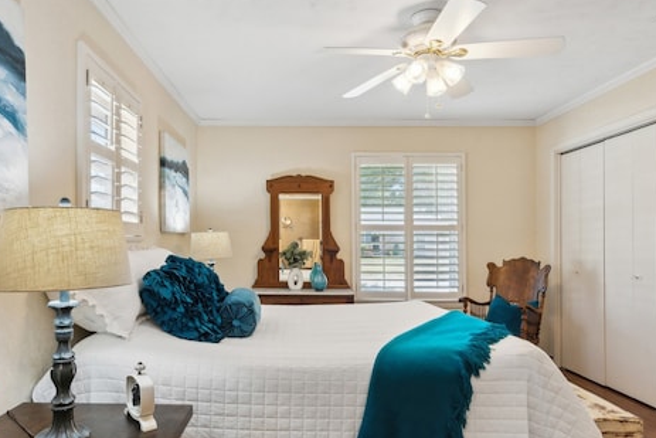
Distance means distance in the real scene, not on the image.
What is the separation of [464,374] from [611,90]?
117 inches

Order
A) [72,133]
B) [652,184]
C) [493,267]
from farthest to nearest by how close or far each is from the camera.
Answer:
[493,267], [652,184], [72,133]

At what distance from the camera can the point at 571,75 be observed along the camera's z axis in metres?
3.29

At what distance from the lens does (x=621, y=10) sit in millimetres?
2344

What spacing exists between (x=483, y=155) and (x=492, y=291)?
54.6 inches

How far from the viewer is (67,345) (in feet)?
4.36

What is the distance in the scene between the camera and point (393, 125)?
14.9 ft

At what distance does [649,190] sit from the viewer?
3.01m

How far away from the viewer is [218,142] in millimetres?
4625

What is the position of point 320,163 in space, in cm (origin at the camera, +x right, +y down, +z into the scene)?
(-6, -55, 458)

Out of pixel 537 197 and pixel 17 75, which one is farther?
pixel 537 197

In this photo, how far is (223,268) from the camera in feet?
14.9

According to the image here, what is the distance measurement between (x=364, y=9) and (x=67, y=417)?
2187 millimetres

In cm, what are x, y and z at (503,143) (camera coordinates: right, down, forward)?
(181, -77, 452)

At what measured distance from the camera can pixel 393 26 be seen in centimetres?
256

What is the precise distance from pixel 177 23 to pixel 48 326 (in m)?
1.73

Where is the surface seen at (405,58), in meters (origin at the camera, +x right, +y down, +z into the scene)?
(0.52, -1.04, 2.97)

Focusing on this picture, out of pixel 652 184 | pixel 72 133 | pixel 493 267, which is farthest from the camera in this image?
pixel 493 267

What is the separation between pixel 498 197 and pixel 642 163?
150 centimetres

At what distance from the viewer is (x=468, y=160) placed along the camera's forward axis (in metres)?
4.50

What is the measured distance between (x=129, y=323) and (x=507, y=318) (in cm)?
256

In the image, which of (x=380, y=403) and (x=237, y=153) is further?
(x=237, y=153)

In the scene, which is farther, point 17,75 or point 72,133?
point 72,133
